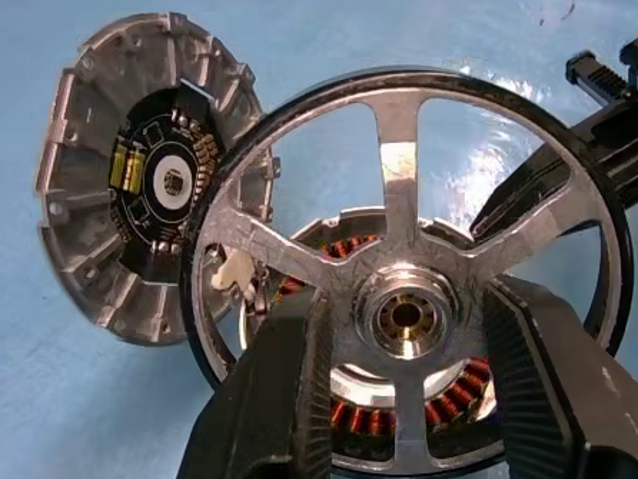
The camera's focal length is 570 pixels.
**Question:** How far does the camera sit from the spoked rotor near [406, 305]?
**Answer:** The camera is 9.9 cm from the spoked rotor near [406, 305].

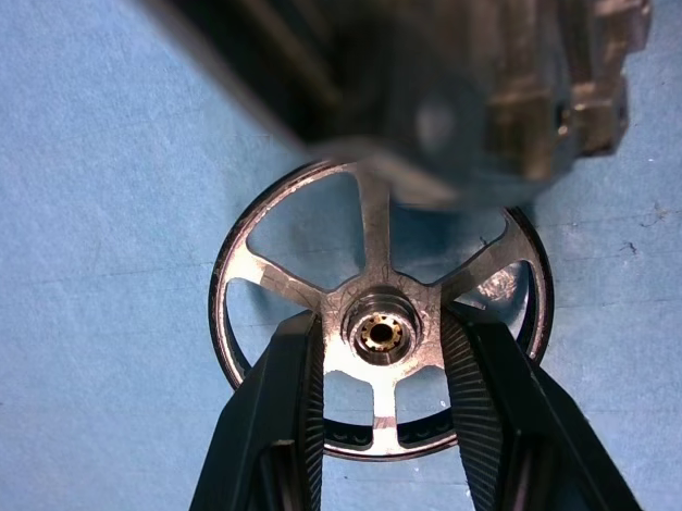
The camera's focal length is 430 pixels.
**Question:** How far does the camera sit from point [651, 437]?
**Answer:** The camera is 14.3 cm from point [651, 437].

